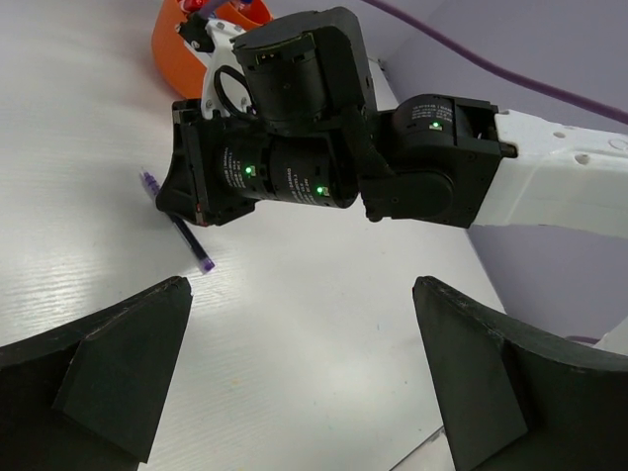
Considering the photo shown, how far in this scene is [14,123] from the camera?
32.6 cm

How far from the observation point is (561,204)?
229 millimetres

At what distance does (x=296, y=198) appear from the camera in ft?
0.88

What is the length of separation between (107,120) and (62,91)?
0.04 metres

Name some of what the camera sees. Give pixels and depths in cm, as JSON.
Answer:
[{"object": "pen", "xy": [190, 241], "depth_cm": 37.6}]

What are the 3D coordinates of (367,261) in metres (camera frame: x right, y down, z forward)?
(0.074, 0.036, 0.536)

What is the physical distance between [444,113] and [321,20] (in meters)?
0.09

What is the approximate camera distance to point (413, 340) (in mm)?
520

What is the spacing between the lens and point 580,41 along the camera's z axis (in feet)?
2.19

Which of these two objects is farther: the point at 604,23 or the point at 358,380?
the point at 604,23

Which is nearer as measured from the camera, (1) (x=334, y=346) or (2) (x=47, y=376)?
(2) (x=47, y=376)

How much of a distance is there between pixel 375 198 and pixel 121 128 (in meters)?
0.29

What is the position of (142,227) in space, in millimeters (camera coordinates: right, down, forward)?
(-157, -8, 355)

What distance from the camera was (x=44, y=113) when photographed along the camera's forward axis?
0.34 meters

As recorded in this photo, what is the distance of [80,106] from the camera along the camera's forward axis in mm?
371

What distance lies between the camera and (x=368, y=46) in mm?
875

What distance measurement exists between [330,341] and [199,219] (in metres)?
0.21

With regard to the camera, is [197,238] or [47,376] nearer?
[47,376]
